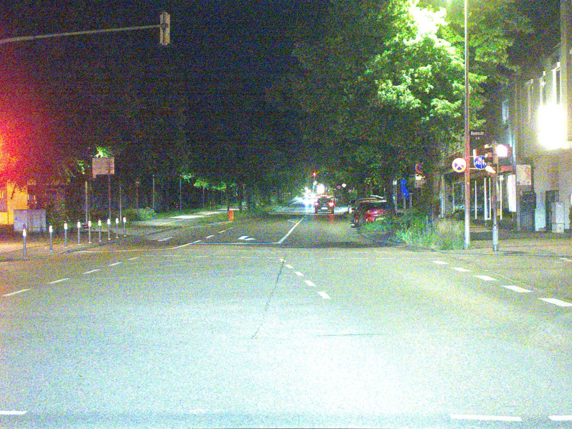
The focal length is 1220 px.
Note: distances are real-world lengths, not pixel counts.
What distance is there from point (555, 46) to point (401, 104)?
12284mm

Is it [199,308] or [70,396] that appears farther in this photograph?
[199,308]

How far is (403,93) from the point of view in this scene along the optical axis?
127 ft

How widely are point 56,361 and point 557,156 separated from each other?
4197 cm

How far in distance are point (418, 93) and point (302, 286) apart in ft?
59.7

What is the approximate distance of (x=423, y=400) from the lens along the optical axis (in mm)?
9272

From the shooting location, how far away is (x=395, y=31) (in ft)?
132

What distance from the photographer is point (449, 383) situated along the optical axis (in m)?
10.3

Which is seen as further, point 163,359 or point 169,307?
point 169,307

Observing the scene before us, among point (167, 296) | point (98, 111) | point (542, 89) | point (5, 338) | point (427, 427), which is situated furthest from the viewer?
point (98, 111)

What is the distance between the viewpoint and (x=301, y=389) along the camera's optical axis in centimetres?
966

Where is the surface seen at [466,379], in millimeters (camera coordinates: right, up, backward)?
(1515, -1378, -10314)

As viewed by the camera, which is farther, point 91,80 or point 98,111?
point 98,111

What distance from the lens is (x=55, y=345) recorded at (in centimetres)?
1258

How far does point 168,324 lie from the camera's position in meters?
14.9

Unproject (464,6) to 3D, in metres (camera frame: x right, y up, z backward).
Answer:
(5.85, 6.74, -39.99)

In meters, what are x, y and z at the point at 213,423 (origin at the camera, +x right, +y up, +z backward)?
(-0.48, -1.39, -8.19)

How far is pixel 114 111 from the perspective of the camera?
61758 millimetres

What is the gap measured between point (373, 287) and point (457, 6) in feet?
66.8

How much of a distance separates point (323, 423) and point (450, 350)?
4419 mm

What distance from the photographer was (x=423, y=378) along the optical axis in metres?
10.4

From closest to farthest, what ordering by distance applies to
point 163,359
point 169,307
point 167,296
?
1. point 163,359
2. point 169,307
3. point 167,296

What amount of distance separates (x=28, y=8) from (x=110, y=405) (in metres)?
50.3
